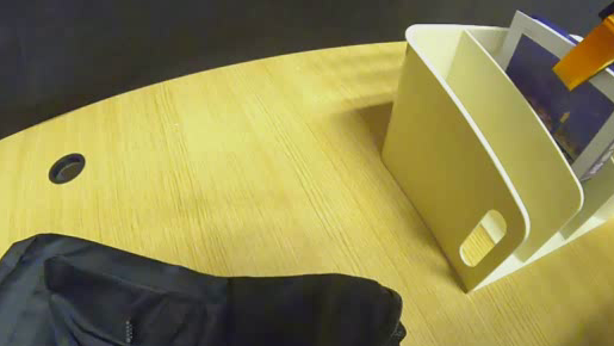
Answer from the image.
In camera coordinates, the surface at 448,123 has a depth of 0.34 m.
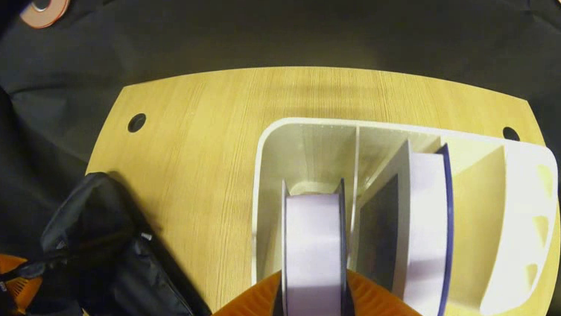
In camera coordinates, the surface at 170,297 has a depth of 0.29 m.
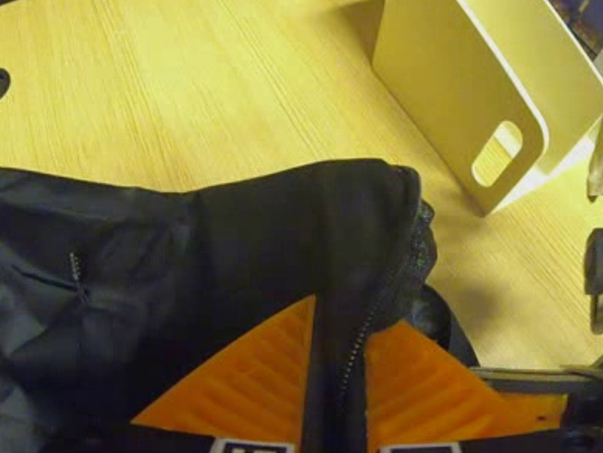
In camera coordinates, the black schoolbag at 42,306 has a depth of 0.30 m.
